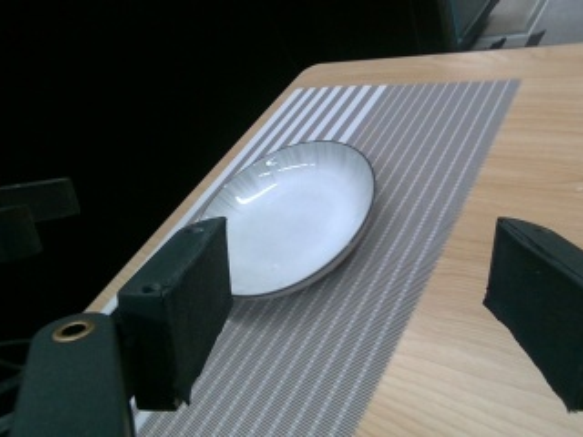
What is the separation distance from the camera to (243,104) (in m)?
1.03

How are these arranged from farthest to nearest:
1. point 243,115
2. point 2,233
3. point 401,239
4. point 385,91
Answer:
point 243,115
point 385,91
point 401,239
point 2,233

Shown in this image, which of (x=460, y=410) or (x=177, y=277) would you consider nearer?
(x=177, y=277)

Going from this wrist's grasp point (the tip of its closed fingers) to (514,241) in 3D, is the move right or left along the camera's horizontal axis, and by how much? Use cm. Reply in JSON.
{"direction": "right", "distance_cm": 3.0}

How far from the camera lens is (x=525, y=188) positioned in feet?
0.94

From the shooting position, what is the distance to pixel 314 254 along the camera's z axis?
1.109ft

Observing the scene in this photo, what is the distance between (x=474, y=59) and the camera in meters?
0.43

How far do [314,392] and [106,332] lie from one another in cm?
21.8

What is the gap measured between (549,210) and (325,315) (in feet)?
0.58

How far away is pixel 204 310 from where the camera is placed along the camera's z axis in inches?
3.31

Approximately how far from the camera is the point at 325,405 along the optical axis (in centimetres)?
24.8

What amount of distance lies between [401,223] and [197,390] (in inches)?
7.98

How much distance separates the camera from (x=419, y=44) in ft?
4.75

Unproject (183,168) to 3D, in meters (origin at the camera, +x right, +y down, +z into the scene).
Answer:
(-0.242, -0.113, 0.919)

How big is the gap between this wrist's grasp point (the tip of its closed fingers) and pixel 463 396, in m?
0.16

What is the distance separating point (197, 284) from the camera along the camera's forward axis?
8.1 cm

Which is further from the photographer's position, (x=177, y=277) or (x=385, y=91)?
(x=385, y=91)

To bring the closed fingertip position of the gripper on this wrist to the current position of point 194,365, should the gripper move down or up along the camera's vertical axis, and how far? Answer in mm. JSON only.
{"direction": "down", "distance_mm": 22}

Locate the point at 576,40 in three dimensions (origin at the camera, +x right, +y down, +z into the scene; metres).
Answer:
(1.071, -0.670, 1.387)

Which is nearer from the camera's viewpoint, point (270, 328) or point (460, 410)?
point (460, 410)

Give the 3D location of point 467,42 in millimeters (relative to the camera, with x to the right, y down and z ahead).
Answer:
(784, -786, 1694)

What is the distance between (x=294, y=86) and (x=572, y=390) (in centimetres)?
55.8

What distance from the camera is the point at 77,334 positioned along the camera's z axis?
0.07 m

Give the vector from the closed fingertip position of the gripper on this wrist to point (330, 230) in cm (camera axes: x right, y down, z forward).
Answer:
(1.6, 0.4, 23.6)

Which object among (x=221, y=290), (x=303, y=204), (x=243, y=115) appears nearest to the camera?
(x=221, y=290)

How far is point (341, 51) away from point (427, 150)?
1.11m

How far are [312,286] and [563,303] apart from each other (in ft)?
0.83
